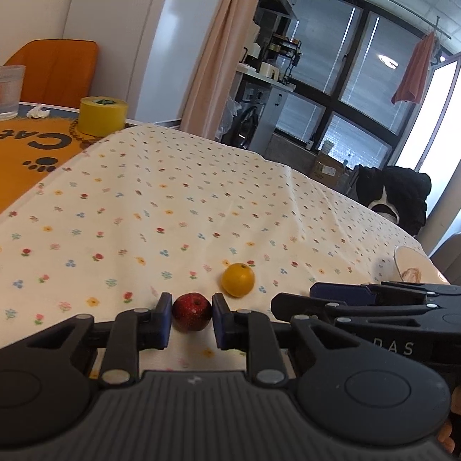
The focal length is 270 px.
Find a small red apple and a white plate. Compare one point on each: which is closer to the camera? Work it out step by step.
Small red apple: at (191, 307), depth ≈ 13.7 cm
White plate: at (415, 268), depth ≈ 29.0 cm
Compare the depths: 13.7 < 29.0
Answer: small red apple
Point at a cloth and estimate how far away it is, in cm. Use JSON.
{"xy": [151, 212], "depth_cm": 24.9}
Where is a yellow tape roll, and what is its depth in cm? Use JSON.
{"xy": [102, 116], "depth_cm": 35.2}
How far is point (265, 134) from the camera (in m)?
2.337
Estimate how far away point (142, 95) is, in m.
0.801
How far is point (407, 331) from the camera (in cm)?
7.7
